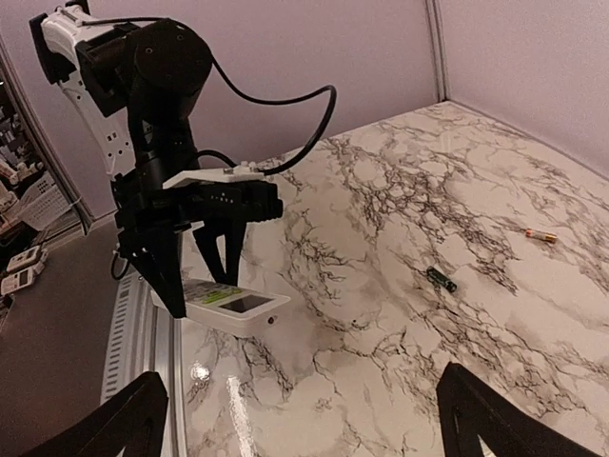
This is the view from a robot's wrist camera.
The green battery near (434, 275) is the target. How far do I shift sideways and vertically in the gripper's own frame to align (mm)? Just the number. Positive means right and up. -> 156, -120
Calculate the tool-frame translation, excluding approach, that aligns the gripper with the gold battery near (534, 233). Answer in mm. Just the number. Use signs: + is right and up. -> 306, -76
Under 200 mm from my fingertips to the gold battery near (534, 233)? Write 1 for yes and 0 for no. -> 0
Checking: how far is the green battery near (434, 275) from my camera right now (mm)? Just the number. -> 352
